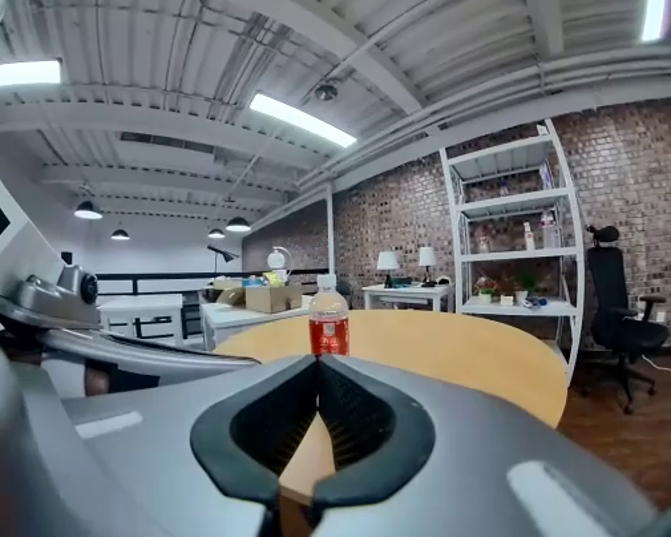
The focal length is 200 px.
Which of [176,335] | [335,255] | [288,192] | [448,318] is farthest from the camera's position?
[288,192]

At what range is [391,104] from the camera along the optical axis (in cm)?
202.6

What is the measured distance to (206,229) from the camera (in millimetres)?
4790

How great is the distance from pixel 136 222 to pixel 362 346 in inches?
235.34

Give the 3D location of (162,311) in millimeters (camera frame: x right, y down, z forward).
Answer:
(-1137, 308, 1039)

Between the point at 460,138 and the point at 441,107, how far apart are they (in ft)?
1.756

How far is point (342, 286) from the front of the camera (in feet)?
8.852

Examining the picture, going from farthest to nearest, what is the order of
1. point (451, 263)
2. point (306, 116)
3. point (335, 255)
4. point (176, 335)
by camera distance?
point (335, 255) > point (451, 263) > point (306, 116) > point (176, 335)

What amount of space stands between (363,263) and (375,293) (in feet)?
3.653

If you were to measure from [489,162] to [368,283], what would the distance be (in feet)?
7.158

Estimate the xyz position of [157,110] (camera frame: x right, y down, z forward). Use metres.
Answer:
(-2.112, -1.873, 1.411)

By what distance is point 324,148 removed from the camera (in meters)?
3.029

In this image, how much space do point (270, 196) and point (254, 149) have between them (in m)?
2.068

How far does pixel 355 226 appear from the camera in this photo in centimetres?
319.5

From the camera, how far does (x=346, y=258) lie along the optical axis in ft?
10.991

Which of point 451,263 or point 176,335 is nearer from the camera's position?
point 176,335

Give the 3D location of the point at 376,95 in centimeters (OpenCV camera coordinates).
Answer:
(53.3, -205.0, 187.0)

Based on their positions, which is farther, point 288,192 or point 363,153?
point 288,192

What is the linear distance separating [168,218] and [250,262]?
2790 mm

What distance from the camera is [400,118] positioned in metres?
2.266

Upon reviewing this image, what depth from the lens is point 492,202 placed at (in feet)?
4.288

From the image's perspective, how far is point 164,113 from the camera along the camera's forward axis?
1.477 metres

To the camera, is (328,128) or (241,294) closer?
(241,294)
